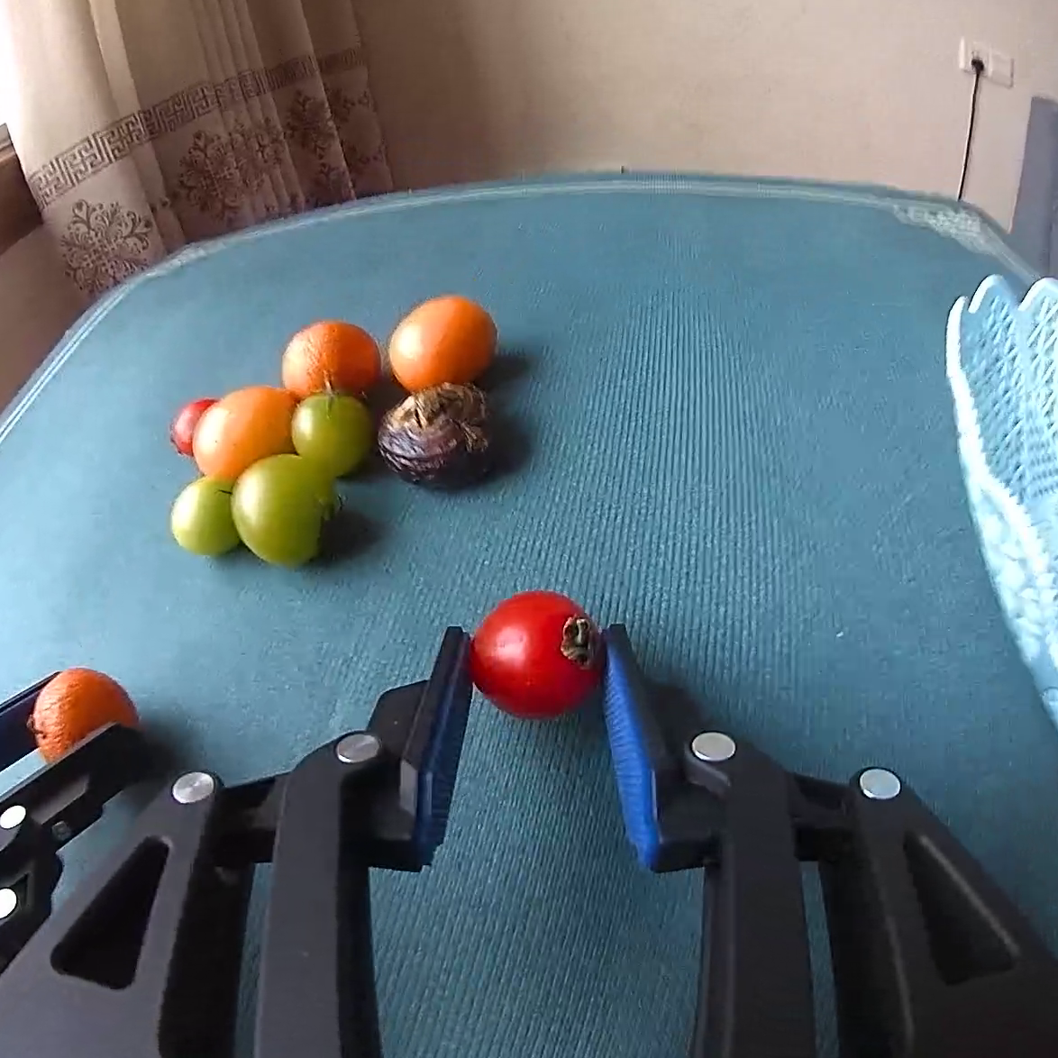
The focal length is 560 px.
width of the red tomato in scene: 27mm
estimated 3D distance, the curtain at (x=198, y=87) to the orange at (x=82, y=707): 761mm
